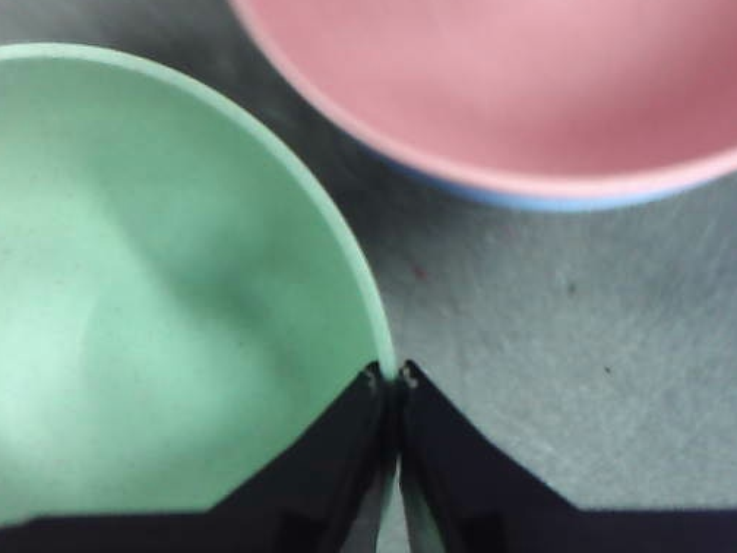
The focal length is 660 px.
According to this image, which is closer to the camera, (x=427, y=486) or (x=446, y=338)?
(x=427, y=486)

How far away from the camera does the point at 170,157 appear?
157 millimetres

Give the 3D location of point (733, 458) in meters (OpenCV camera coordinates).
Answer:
(0.112, 0.056, 0.203)

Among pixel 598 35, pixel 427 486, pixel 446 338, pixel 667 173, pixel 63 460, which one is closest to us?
pixel 427 486

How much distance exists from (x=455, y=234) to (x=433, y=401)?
0.12 metres

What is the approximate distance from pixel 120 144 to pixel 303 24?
5.4cm

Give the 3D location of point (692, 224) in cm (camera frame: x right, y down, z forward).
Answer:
(10.3, -1.6, 20.7)

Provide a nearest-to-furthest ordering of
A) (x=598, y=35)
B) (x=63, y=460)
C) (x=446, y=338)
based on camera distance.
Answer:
(x=63, y=460) → (x=598, y=35) → (x=446, y=338)

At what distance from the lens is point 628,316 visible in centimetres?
21.1

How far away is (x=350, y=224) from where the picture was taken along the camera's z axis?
0.757 ft

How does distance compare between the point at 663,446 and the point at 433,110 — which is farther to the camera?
the point at 663,446

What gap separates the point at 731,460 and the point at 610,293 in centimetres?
6.2

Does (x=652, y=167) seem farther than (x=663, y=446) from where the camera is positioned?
No

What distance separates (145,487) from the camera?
6.86 inches

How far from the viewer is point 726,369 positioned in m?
0.20

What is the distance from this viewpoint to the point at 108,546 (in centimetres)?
5.6

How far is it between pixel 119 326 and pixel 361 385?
0.294 feet

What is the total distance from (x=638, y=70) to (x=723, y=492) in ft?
0.43

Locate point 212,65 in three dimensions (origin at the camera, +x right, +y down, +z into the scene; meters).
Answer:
(-0.057, -0.078, 0.243)

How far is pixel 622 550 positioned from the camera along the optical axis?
5.3 cm

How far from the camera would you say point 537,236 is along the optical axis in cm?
21.7

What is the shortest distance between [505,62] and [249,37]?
0.313ft

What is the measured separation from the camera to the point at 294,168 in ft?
0.47
